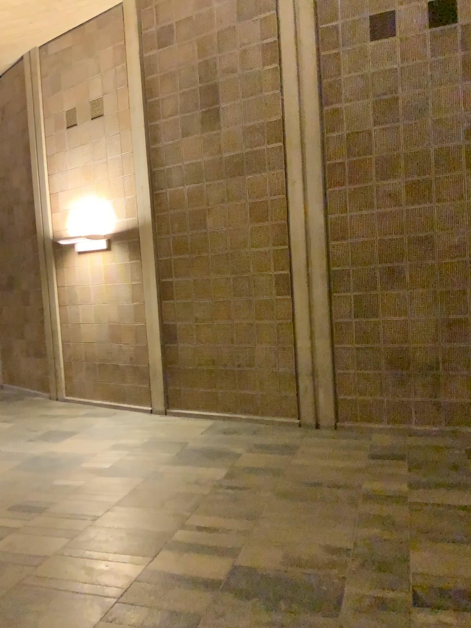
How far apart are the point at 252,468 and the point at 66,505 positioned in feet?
4.65

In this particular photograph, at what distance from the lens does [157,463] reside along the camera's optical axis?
434 cm

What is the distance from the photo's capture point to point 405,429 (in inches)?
191

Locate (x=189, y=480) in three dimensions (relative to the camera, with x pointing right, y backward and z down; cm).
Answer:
(-35, -395, 132)

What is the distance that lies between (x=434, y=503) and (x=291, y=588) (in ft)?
4.25

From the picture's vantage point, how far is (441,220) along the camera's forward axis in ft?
15.2

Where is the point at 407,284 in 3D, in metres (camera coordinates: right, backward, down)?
(1.59, -4.80, -0.21)

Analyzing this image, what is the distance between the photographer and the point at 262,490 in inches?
146

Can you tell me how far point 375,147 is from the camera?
190 inches

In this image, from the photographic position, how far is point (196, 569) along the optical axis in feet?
8.99

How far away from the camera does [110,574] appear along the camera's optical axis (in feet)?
8.97

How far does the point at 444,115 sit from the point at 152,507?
4.02m

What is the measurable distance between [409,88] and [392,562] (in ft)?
12.9

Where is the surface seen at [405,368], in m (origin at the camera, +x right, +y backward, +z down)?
(1.59, -4.86, 0.57)

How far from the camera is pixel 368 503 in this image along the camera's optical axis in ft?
11.2

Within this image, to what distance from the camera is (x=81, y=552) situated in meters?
2.98

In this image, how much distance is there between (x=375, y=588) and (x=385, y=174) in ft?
11.6
